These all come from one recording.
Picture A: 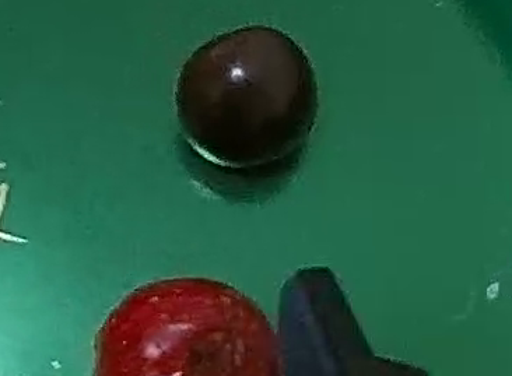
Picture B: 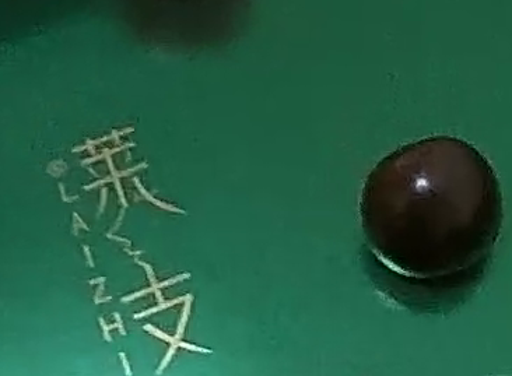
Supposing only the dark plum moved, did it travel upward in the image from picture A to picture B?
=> No.
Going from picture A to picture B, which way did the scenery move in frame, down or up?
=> Down.
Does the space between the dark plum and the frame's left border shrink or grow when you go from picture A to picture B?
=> Grow.
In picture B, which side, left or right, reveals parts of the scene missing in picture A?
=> Left.
